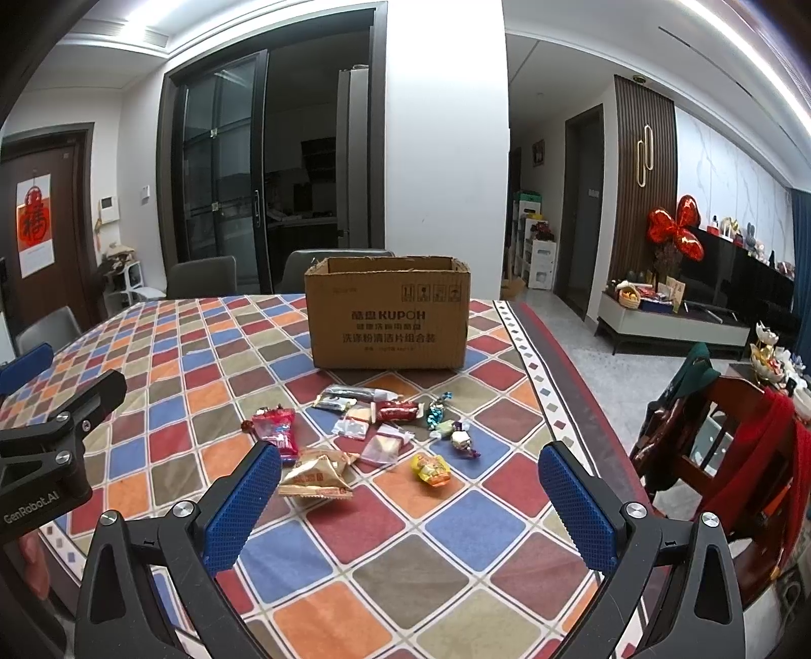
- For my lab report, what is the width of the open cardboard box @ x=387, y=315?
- About 22.9 cm.
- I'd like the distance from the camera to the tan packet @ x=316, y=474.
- About 25.6 cm.
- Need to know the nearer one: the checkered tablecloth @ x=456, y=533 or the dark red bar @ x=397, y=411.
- The checkered tablecloth.
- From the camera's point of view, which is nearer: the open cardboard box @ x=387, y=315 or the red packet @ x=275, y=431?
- The red packet.
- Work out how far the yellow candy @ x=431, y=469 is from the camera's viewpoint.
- About 28.4 cm.
